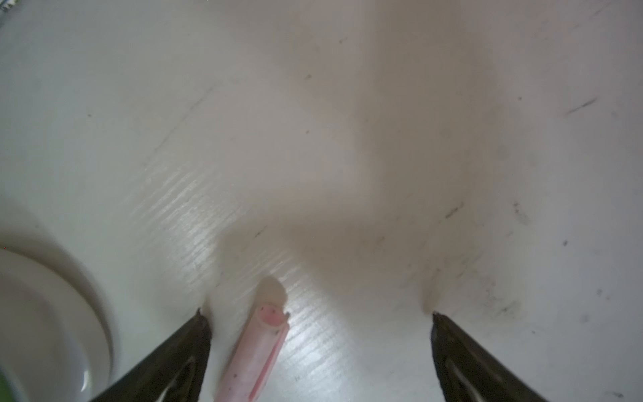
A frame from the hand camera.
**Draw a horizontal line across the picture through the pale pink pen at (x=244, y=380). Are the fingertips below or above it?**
Above.

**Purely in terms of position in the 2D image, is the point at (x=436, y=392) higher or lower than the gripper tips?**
Lower.

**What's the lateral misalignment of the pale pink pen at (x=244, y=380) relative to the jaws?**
Left: 3.3 centimetres.

